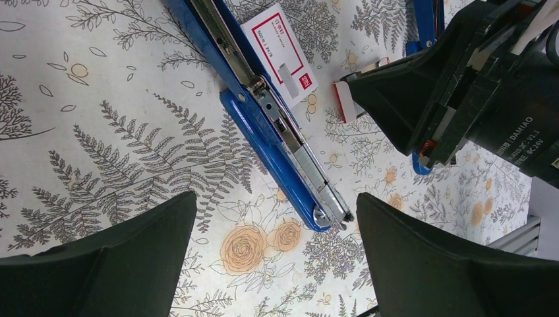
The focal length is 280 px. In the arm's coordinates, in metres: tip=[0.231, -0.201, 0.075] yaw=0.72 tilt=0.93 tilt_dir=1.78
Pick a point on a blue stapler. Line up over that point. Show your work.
Blue stapler: at (253, 102)
Where the gripper would land: (225, 179)
Error right in the image ≈ 0.008 m
Error up in the image ≈ 0.053 m
Image right, in the arm's axes = (cos(yaw), sin(yaw)) = (cos(0.72), sin(0.72)) = (0.752, 0.659)
Image up, in the arm's axes = (-sin(yaw), cos(yaw)) = (-0.659, 0.752)
Move = error right × image right + error up × image up = 0.008 × (0.752, 0.659) + 0.053 × (-0.659, 0.752) = (-0.029, 0.045) m
New position = tip + move = (0.231, -0.201) + (-0.029, 0.045) = (0.202, -0.156) m
Length of the move = √((-0.029)² + 0.045²) = 0.054 m
Lined up before moving (within 0.02 m)? 0.054 ≥ 0.02, so no
